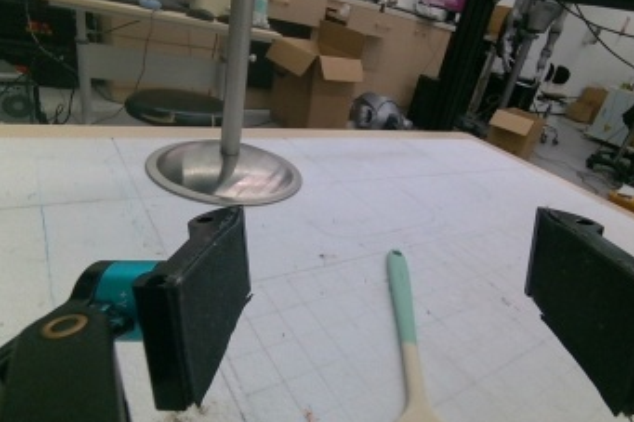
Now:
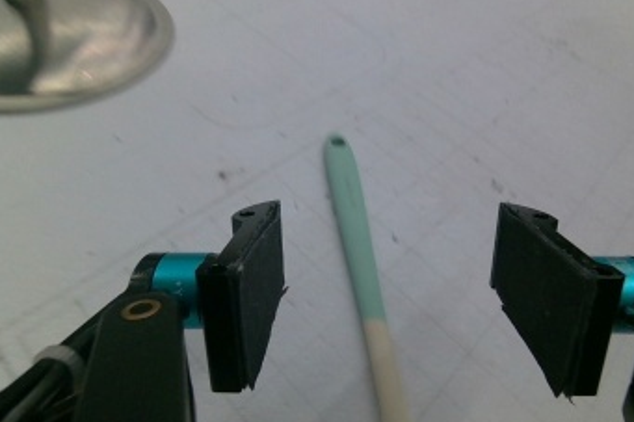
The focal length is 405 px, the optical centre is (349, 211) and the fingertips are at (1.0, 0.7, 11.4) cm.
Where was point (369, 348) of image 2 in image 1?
[404, 359]
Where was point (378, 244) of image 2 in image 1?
[416, 311]
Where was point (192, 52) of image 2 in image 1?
[311, 195]
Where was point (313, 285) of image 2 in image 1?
[371, 321]
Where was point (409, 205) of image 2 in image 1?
[441, 298]
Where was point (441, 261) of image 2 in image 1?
[459, 330]
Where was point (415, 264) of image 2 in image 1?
[441, 328]
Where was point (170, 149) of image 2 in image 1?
[291, 237]
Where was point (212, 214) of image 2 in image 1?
[314, 272]
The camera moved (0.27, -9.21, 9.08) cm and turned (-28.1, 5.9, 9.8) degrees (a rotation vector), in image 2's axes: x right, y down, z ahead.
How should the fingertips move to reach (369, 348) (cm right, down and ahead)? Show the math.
Same point in image 1: (404, 359)
Lens distortion: small
Without the rotation = (404, 359) rotated by (28.1, -5.9, -9.8) degrees = (366, 147)
Disparity in y = 147 - 348 = -201 px
Pixels from centre = 147 - 211 = -64 px
Depth = (focal length × move down - pixels from centre × move ahead) / disparity = (405 × (-9.21) - (-64) × 9.08) / (-201) = (-3730.05 - (-581.12)) / (-201) = -3148.93 / (-201) = 15.7 cm
Right of the camera = (x - centre x) × depth / focal length = (369 - 349) × 15.7 / 405 = 0.8 cm
Down from the camera = (y - centre y) × depth / focal length = (348 - 211) × 15.7 / 405 = 5.3 cm
Offset = (right, down, depth) - fingertips = (0.8, 5.3, 15.7) - (1.0, 0.7, 11.4) = (-0.2, 4.6, 4.3) cm
Is that point where the fingertips would close? no
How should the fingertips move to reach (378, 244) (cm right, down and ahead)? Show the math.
Same point in image 1: (416, 311)
Lens distortion: small
Without the rotation = (416, 311) rotated by (28.1, -5.9, -9.8) degrees = (372, 100)
Disparity in y = 100 - 244 = -144 px
Pixels from centre = 100 - 211 = -111 px
Depth = (focal length × move down - pixels from centre × move ahead) / disparity = (405 × (-9.21) - (-111) × 9.08) / (-144) = (-3730.05 - (-1007.88)) / (-144) = -2722.17 / (-144) = 18.9 cm
Right of the camera = (x - centre x) × depth / focal length = (378 - 349) × 18.9 / 405 = 1.4 cm
Down from the camera = (y - centre y) × depth / focal length = (244 - 211) × 18.9 / 405 = 1.5 cm
Offset = (right, down, depth) - fingertips = (1.4, 1.5, 18.9) - (1.0, 0.7, 11.4) = (0.4, 0.8, 7.5) cm
Is that point where the fingertips would close? no
